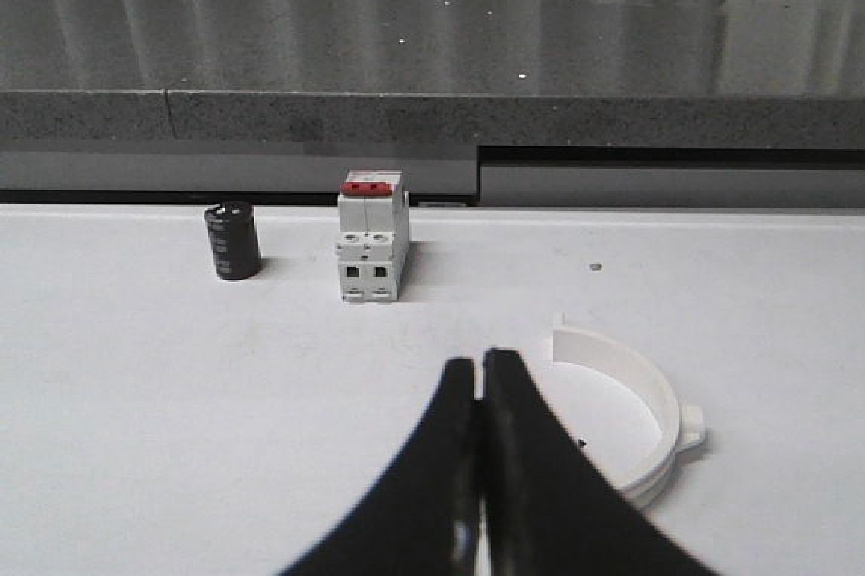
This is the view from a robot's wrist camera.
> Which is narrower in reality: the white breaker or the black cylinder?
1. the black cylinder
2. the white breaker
1
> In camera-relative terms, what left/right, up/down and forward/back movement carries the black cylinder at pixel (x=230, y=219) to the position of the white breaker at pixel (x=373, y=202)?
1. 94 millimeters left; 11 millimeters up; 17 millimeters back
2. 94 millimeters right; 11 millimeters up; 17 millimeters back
2
